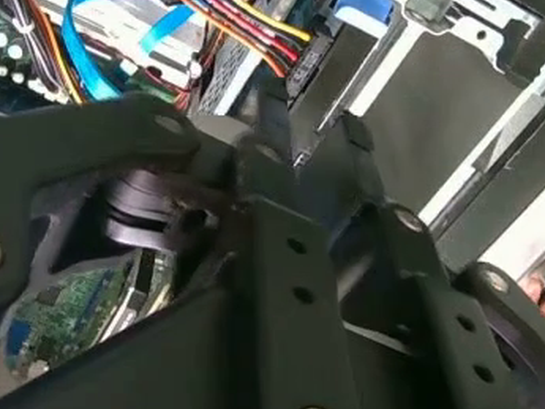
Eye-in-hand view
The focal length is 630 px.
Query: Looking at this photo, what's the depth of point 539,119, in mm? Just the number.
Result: 195
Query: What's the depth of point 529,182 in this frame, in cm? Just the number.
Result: 20.7
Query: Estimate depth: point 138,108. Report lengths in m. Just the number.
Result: 0.108
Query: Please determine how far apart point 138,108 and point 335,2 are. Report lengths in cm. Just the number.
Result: 10.3
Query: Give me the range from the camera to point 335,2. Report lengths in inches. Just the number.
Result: 7.5
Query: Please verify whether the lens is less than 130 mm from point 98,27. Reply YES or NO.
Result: NO
